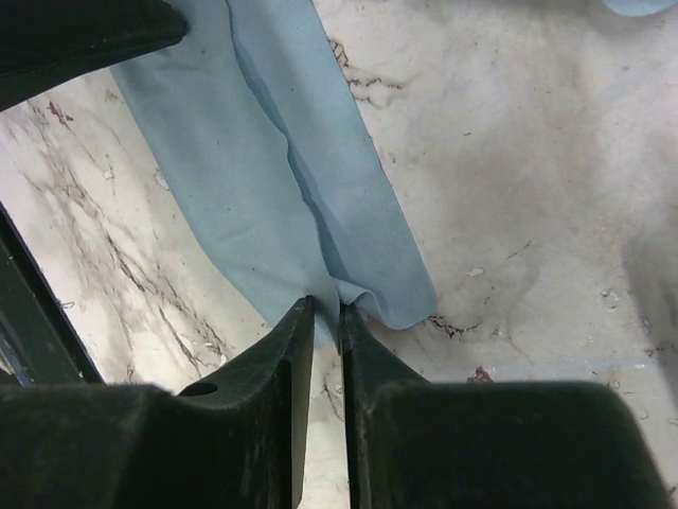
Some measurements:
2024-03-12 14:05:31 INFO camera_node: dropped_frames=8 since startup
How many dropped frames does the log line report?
The log line reports 8 dropped frames.
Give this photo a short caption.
Gripper pinching folded light blue fabric
Say the depth of the point near (x=286, y=160). Use metres. Round it.
About 0.14 metres.
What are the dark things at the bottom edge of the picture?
They are the black jaws of a gripper.
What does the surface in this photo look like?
It is a pale, marble-patterned surface with dark and reddish veins.
